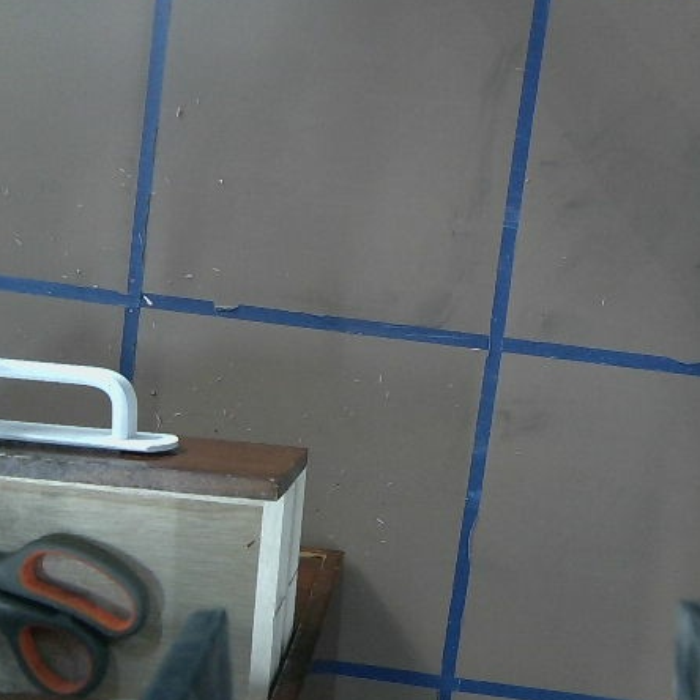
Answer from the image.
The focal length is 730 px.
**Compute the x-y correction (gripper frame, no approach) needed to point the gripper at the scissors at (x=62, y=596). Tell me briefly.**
Go 15.6cm left and 6.1cm down.

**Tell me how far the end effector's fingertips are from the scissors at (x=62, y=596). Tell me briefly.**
I estimate 22.4cm.

